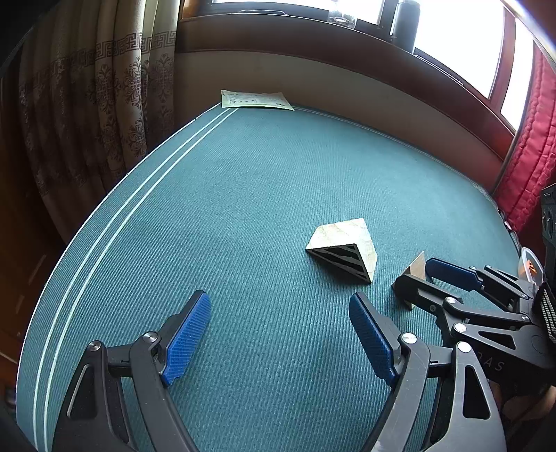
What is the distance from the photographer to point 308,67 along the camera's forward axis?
0.389 metres

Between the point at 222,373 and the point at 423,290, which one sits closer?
the point at 222,373

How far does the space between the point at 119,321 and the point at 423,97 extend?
67.5cm

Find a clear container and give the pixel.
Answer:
(526, 268)

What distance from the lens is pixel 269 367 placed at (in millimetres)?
103

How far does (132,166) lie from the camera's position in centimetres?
48.5

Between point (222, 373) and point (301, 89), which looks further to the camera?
point (301, 89)

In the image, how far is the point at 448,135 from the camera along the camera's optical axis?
0.405m

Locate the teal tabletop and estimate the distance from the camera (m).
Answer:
(243, 195), 0.190 m

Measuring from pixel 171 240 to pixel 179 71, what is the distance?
565 millimetres

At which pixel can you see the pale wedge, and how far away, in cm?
(348, 249), 13.9 cm

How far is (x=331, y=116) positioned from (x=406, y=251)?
1.174 ft

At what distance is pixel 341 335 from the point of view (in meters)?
0.121

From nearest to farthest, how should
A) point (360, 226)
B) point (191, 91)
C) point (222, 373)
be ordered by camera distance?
1. point (222, 373)
2. point (360, 226)
3. point (191, 91)

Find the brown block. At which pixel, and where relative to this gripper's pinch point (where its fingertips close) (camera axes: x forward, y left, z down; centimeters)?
[417, 268], offset (0.8, -10.8, -1.0)

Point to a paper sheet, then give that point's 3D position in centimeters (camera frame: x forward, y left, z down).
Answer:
[255, 99], at (38.0, 4.6, -28.3)

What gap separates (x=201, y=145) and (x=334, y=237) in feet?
0.649

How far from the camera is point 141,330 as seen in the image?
0.100 m

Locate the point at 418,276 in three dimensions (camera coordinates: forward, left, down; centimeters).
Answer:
(13.8, -10.8, 3.1)

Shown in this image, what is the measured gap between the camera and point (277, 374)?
3.97 inches

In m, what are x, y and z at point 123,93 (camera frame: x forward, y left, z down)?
(0.335, 0.385, -0.354)

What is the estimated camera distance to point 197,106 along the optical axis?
1.603ft
